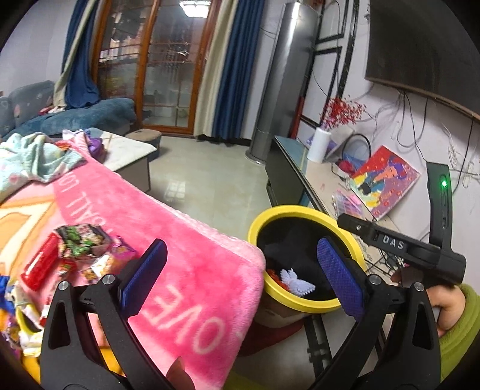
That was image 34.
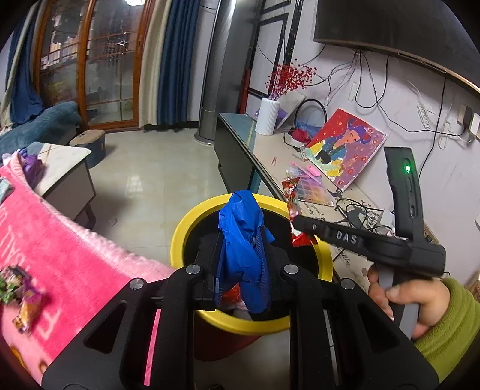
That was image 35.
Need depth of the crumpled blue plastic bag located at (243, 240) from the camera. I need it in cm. 10
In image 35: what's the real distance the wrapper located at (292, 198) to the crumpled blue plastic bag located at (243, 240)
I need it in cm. 16
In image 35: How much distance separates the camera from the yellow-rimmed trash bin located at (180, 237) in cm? 28
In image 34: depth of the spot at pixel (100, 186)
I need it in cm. 30
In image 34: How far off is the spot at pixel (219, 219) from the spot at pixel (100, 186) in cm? 86
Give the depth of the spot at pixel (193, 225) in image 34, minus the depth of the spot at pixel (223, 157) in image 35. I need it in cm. -87
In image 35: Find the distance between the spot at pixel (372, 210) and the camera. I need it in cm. 57
